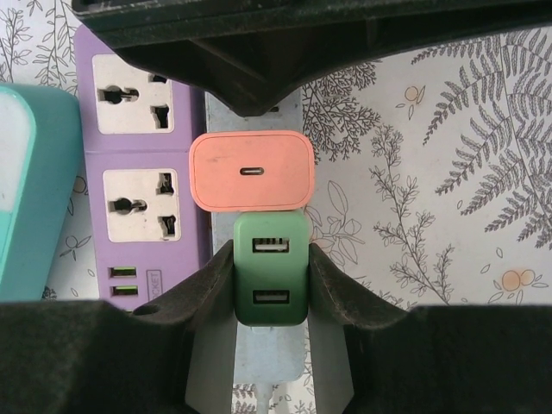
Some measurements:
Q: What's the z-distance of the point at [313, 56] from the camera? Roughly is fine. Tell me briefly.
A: Close to 0.10 meters.
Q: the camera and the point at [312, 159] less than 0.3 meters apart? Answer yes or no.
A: Yes.
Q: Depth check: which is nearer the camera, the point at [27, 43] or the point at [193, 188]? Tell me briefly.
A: It looks like the point at [193, 188] is nearer.
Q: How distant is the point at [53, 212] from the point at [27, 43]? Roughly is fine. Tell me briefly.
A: I get 0.09 meters.
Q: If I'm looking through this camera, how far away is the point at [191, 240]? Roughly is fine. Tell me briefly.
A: Roughly 0.16 meters from the viewpoint.
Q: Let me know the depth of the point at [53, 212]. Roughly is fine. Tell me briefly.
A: The depth is 0.16 meters.
